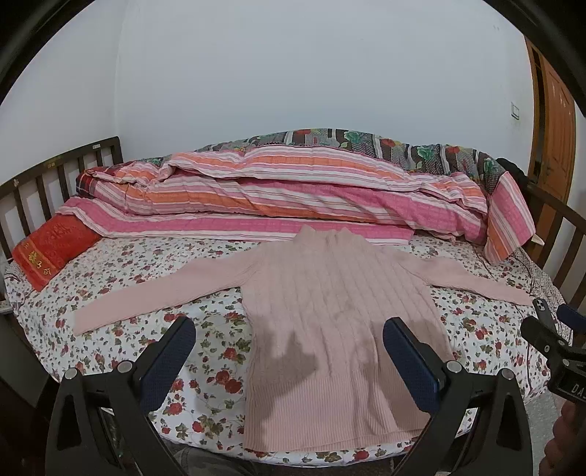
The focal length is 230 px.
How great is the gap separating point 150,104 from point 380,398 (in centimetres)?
132.0

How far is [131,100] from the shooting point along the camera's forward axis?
0.73 meters

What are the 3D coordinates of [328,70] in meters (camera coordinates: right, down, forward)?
(0.145, -0.686, 0.621)

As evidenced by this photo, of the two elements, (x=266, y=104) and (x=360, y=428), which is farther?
(x=266, y=104)

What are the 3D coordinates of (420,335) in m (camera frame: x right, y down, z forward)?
(0.215, 0.132, 0.307)

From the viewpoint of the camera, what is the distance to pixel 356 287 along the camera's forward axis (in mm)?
419

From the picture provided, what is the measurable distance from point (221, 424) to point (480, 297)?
1.884 ft

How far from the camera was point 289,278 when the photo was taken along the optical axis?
45.5cm

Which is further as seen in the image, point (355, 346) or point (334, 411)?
point (355, 346)

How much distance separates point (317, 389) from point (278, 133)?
77.5 centimetres

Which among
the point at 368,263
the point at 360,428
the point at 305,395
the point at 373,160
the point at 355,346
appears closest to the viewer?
the point at 360,428

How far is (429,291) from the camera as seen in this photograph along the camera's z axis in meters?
0.40

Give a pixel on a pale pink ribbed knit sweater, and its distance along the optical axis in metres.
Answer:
[341,322], 0.341 metres

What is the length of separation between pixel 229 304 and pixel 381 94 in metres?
0.85

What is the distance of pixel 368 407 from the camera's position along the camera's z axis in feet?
0.75

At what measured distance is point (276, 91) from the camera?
2.289ft

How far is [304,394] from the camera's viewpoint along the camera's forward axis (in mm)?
254

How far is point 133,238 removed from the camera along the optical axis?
1.883 ft
